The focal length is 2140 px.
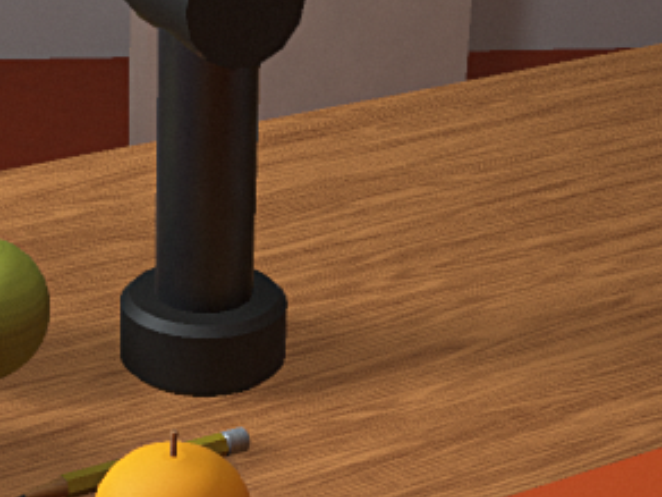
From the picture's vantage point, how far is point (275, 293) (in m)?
0.956

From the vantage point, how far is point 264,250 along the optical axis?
1080 mm

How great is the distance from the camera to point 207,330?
0.925 metres

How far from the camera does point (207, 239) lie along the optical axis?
921mm

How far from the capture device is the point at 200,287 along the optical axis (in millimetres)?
930

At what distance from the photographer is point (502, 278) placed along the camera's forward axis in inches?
41.84

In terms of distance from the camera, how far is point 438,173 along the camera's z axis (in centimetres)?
118.1

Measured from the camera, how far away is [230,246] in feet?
3.039

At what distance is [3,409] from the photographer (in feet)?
3.026
